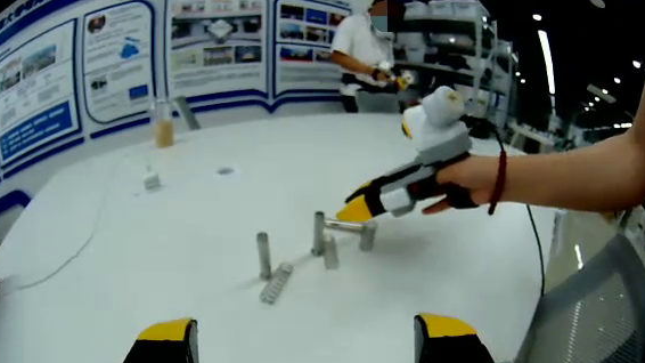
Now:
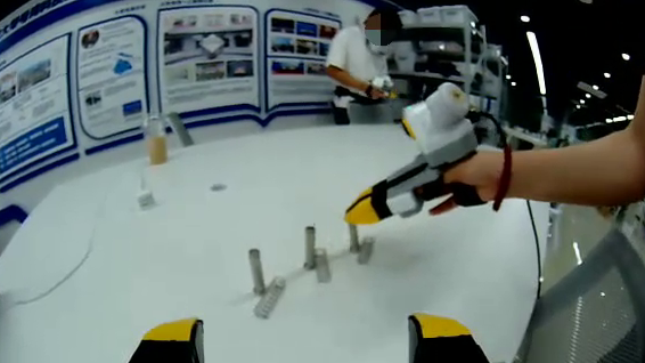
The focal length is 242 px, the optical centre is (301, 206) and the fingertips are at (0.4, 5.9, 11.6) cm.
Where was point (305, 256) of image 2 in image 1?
[313, 241]
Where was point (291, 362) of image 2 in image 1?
[296, 350]
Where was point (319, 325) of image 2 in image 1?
[325, 313]
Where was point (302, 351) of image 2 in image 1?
[308, 338]
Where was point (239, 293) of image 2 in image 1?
[245, 278]
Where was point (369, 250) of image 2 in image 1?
[372, 237]
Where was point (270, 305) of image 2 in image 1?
[277, 291]
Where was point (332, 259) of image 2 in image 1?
[340, 246]
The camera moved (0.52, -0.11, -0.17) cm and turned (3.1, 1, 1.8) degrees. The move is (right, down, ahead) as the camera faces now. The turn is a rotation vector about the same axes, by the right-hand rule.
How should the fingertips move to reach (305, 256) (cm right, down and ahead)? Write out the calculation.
Same point in image 1: (313, 241)
Lens distortion: small
Corrected for the turn = (313, 241) rotated by (-3.1, -1, -1.8) degrees = (310, 254)
Shift in x = 310 - 305 = 5 px, too small to triangulate
Depth ≈ 29.4 cm
Right of the camera = (x - centre x) * depth / focal length = (305 - 301) * 29.4 / 242 = 0.5 cm
Down from the camera = (y - centre y) * depth / focal length = (256 - 206) * 29.4 / 242 = 6.1 cm
From the fingertips = (right, down, depth) - fingertips = (0.5, 6.1, 29.4) - (0.4, 5.9, 11.6) = (0.1, 0.2, 17.8) cm
If I closed now, would that point be between the fingertips? no
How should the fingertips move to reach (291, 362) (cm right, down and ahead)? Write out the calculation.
Same point in image 1: (296, 350)
Lens distortion: too large to triangulate
Depth ≈ 18.4 cm
Right of the camera ≈ -0.9 cm
Down from the camera ≈ 13.9 cm
From the fingertips = (right, down, depth) - fingertips = (-0.9, 13.9, 18.4) - (0.4, 5.9, 11.6) = (-1.3, 8.0, 6.8) cm
If I closed now, would that point be between the fingertips? no
